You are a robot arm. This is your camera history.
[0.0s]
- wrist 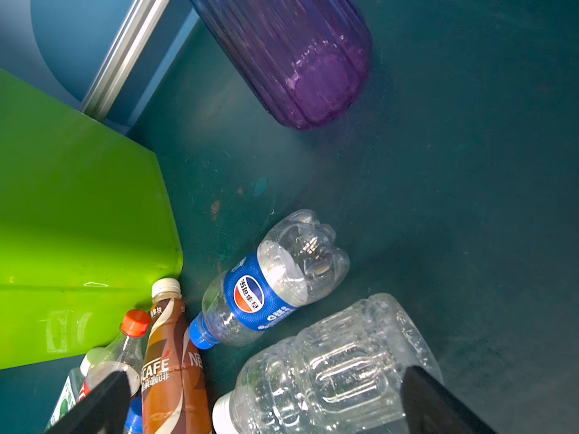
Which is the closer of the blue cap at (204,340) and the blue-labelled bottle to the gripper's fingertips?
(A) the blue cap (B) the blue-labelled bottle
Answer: (B) the blue-labelled bottle
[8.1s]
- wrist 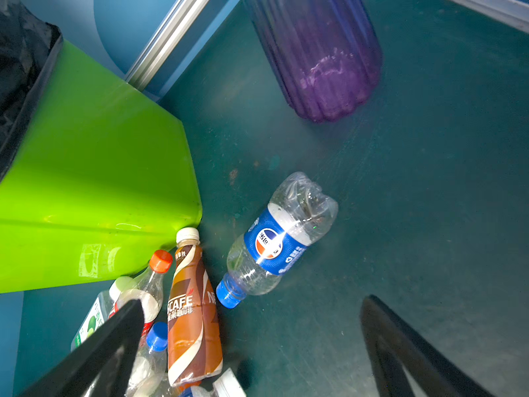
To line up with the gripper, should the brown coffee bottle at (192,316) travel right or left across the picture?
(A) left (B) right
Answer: (B) right
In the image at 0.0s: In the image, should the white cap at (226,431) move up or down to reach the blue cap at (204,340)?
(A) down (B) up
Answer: (B) up
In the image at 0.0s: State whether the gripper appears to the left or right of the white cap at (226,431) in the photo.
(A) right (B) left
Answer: (A) right
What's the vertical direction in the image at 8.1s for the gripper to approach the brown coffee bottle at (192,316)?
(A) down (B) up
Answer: (A) down
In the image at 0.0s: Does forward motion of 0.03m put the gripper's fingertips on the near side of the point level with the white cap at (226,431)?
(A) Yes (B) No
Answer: (A) Yes
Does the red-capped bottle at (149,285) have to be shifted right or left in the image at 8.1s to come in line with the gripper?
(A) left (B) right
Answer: (B) right
